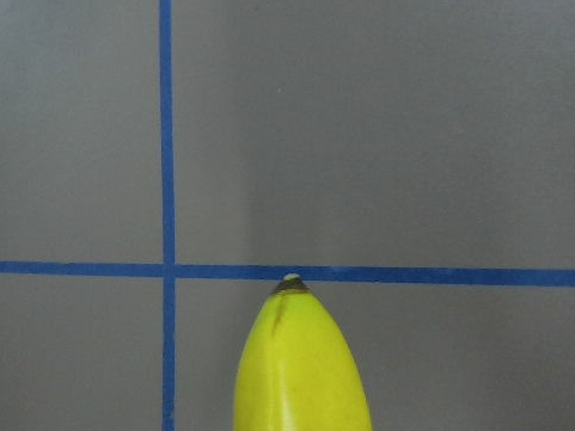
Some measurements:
Question: Work out how far the point at (380, 227) is from the camera's viewpoint. Measure in centimetres. Leave out the unit.
Answer: 35.6

Question: Work out how far the point at (569, 168) is from the camera's viewpoint. Measure in centimetres. Leave out the unit.
Answer: 32.5

Question: Work out how far the point at (43, 392) is from the camera's viewpoint. Measure in centimetres. Leave out the unit.
Answer: 43.1

Question: Work out how far the point at (132, 186) is from the camera's viewpoint. Measure in centimetres. Leave out the unit.
Answer: 41.3

Question: Work out how far the point at (89, 127) is from the camera's viewpoint. Measure in centimetres. Leave out the unit.
Answer: 42.7

Question: Work out how far the point at (242, 381) is from the camera's viewpoint. Measure in centimetres. Leave out the unit.
Answer: 16.3

Question: Report the depth value at the point at (462, 307). Measure in centimetres. Leave out the unit.
Answer: 34.0

Question: Distance from the point at (380, 227) to the point at (132, 186)? Measure in centimetres. Leave out the unit.
Answer: 18.9

